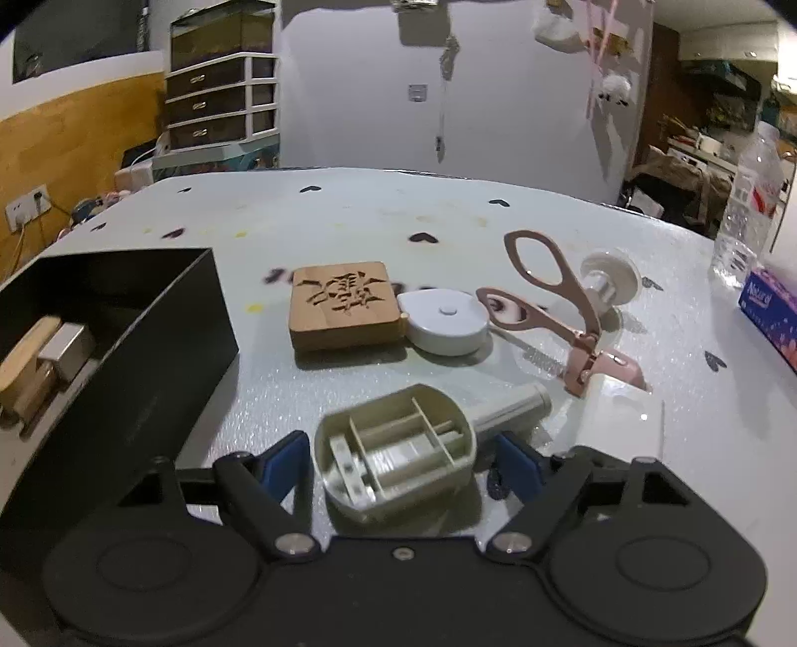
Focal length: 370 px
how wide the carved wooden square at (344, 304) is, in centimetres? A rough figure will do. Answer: ~6 centimetres.
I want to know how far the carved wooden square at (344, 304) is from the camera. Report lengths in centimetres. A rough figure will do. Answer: ~21 centimetres.
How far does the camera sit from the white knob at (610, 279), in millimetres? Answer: ~236 millimetres.
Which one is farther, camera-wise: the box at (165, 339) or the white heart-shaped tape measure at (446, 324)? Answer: The white heart-shaped tape measure.
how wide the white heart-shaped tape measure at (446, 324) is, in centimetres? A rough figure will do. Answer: ~5 centimetres.
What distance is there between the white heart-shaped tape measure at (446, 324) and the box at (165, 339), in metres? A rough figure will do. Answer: ~0.15 metres.
